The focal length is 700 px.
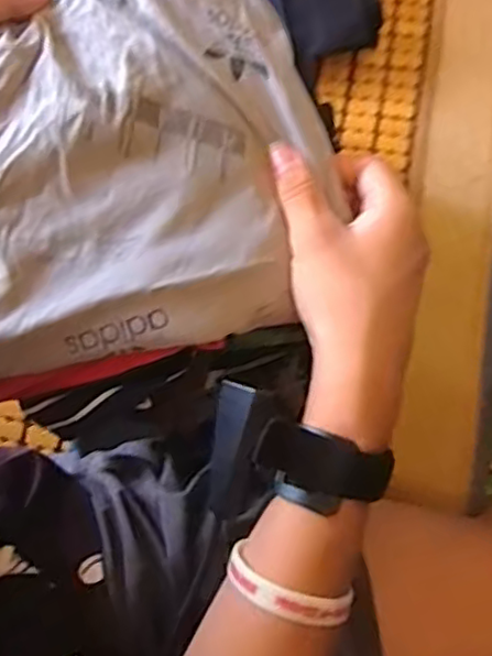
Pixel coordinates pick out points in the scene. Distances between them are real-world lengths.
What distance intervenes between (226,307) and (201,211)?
0.054 metres

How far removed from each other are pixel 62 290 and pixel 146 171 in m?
0.078

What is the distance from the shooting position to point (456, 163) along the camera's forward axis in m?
0.679

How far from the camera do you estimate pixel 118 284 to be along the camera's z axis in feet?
1.126

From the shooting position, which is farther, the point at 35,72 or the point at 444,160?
the point at 444,160

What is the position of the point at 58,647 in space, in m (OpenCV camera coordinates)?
(-0.117, 0.198, 0.428)

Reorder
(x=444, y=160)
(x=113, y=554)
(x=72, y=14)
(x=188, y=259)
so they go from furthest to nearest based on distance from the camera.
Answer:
(x=444, y=160) → (x=113, y=554) → (x=72, y=14) → (x=188, y=259)

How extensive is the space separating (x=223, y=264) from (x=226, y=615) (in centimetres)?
17.6

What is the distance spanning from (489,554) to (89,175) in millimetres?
383

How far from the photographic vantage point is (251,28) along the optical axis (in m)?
0.389

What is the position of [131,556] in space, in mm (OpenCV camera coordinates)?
(-77, 151, 461)

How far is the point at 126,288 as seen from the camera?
0.341 m

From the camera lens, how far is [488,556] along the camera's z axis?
1.690 feet

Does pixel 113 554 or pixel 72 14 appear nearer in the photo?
pixel 72 14

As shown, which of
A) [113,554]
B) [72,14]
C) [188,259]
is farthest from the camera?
[113,554]

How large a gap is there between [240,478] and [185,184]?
15.7cm

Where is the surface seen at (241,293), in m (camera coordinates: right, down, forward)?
(-0.003, -0.018, 0.355)

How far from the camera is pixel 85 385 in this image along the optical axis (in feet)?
1.239

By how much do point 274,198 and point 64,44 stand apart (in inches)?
5.94

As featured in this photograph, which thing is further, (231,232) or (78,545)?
(78,545)

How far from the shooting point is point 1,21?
39.2cm

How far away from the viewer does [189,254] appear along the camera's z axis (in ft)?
1.160

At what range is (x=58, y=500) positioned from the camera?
0.485 meters
